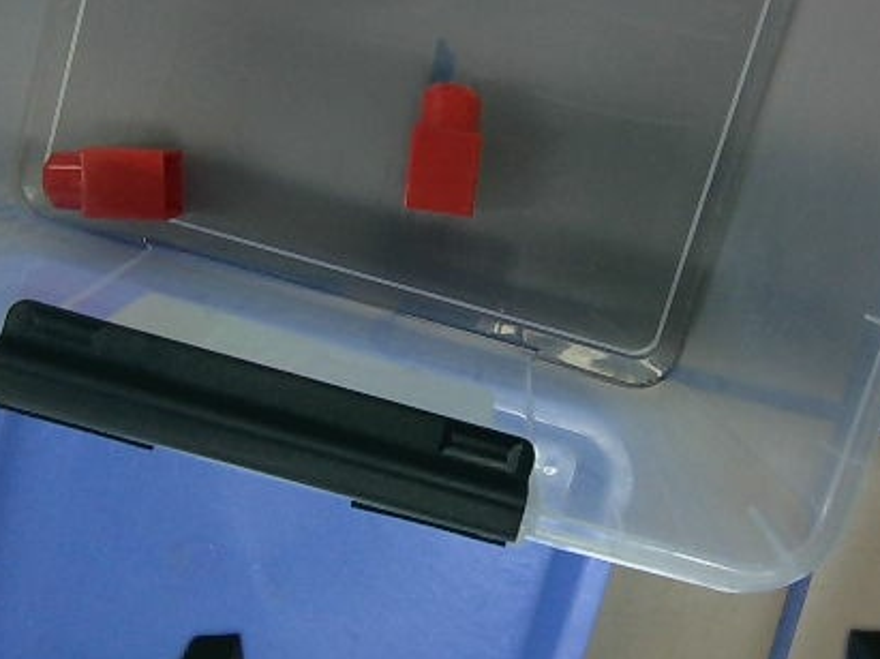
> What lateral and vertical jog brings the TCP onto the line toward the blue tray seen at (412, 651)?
left by 0.044 m; down by 0.165 m
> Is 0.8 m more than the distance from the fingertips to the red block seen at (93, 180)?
yes
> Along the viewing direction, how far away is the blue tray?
0.511 m
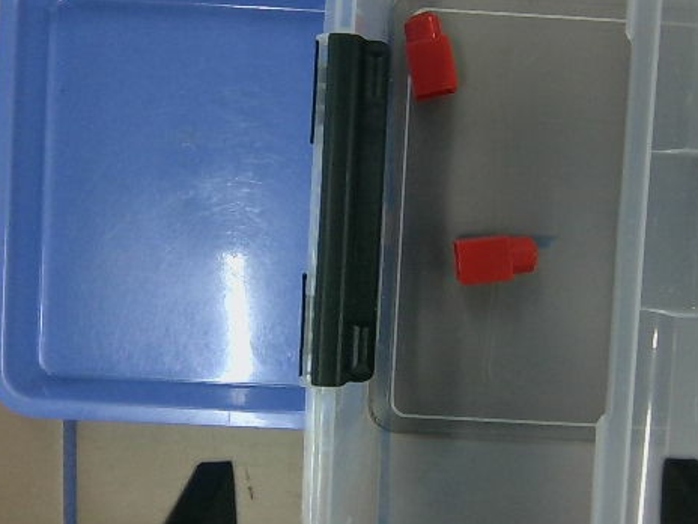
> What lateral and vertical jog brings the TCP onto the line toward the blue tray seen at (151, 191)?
left by 0.198 m; up by 0.038 m
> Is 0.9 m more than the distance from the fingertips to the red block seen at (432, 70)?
yes
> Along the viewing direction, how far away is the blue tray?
0.522 m
